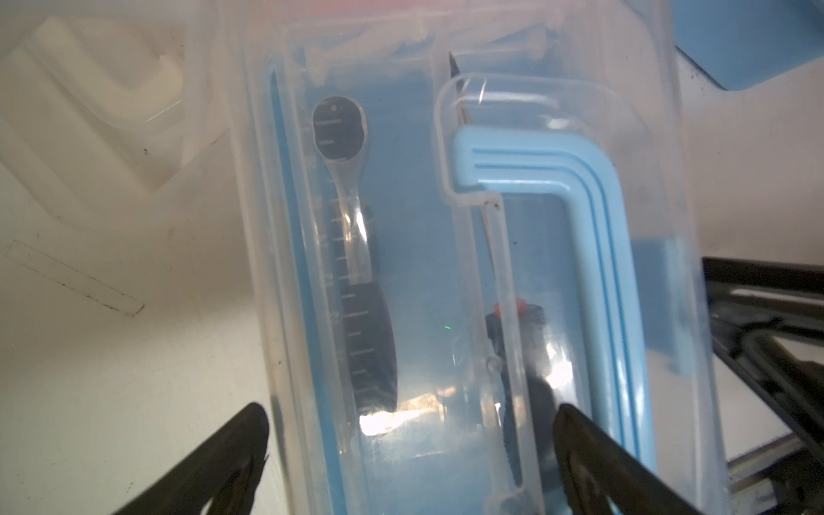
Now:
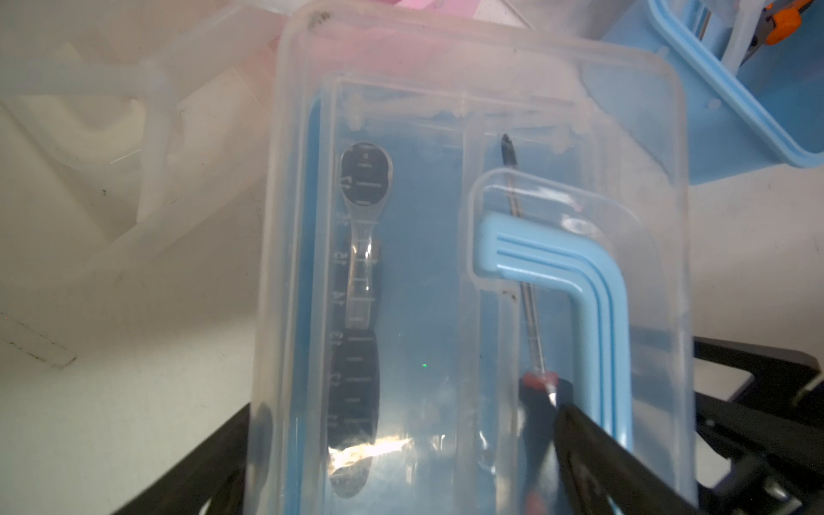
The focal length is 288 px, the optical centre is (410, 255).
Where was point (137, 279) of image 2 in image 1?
[188, 230]
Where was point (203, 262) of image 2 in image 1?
[245, 210]
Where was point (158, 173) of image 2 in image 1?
[194, 127]
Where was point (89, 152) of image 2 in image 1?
[128, 111]
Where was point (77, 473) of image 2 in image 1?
[160, 404]
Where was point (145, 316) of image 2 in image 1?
[200, 264]
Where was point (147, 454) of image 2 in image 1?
[218, 386]
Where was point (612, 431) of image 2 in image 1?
moved
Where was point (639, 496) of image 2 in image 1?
on the gripper
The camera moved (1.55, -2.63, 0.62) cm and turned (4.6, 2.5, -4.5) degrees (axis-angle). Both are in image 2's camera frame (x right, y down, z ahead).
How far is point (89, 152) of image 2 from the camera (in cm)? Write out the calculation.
In image 1: (128, 111)
Lens distortion: small, but non-square pixels can throw off triangulation
Estimated depth ≈ 17.9 cm
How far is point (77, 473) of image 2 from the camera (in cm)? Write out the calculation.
In image 1: (160, 404)
Lens distortion: small, but non-square pixels can throw off triangulation
Estimated depth ≈ 17.0 cm
